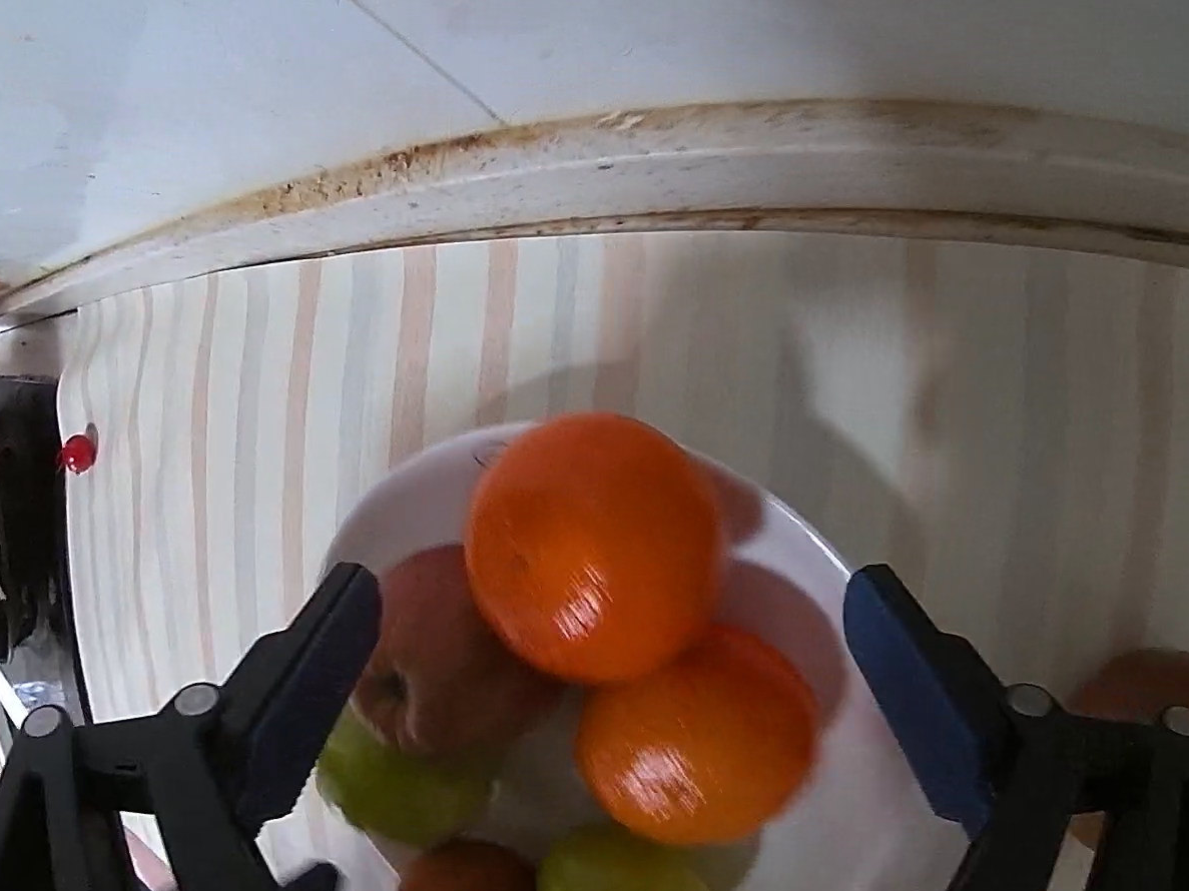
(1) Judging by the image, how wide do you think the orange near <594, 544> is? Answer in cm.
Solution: 5.7 cm
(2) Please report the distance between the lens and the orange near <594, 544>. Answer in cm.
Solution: 11.8 cm
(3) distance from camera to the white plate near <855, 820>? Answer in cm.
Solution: 13.9 cm
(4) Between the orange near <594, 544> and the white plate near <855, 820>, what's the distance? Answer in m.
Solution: 0.121 m
